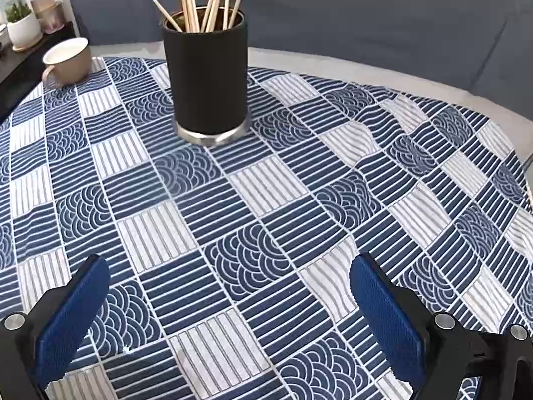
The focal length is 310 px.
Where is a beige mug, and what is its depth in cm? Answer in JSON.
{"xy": [70, 59], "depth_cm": 50.2}
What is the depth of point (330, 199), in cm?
36.3
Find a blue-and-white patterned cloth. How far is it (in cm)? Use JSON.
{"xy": [276, 215], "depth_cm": 35.2}
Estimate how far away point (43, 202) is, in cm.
37.2
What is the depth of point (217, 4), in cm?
36.9
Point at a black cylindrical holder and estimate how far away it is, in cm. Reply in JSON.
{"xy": [207, 79], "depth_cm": 35.4}
